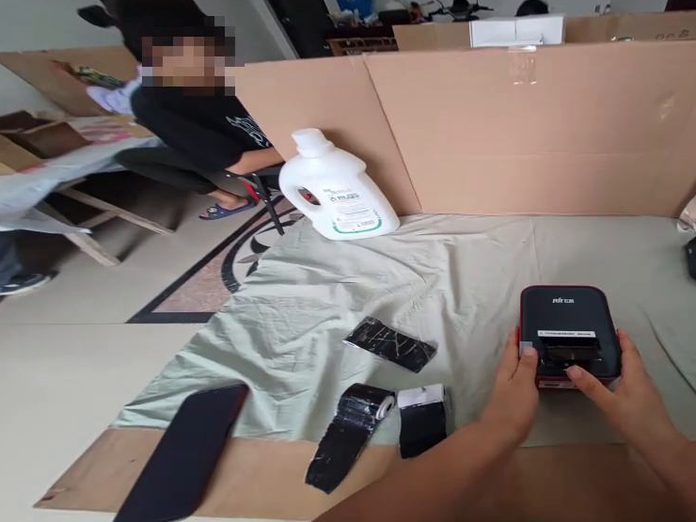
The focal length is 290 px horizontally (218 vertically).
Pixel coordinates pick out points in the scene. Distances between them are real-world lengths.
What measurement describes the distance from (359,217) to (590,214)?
53.0 cm

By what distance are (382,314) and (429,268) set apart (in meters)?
0.144

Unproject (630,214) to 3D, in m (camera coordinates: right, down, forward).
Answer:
(0.609, -0.141, 0.480)

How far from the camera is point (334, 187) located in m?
0.643

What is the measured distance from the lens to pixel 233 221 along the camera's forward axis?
219.6 cm

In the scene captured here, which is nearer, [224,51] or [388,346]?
[388,346]

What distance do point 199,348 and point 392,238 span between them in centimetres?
41.0

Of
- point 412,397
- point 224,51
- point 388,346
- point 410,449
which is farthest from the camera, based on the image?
point 224,51

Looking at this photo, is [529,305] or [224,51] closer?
[529,305]

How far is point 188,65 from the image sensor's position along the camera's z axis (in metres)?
1.369

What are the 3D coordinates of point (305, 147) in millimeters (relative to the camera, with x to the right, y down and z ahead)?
(-67, -262, 602)

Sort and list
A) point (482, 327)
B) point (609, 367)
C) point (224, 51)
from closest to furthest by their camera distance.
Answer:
1. point (609, 367)
2. point (482, 327)
3. point (224, 51)

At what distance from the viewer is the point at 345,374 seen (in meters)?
0.506

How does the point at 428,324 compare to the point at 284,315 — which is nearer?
the point at 428,324

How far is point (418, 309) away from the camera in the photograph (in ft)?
1.761

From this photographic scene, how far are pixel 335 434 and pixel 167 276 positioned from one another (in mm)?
1758

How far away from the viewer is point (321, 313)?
2.058 ft

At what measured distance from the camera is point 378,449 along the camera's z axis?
0.404 metres

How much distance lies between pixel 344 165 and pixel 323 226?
7.88 inches

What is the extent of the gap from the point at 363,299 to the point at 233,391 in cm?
23.5

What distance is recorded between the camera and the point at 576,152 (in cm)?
43.6

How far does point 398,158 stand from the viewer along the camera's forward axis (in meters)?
0.648

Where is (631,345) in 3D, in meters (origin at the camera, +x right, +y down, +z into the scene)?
(0.294, 0.133, 0.240)
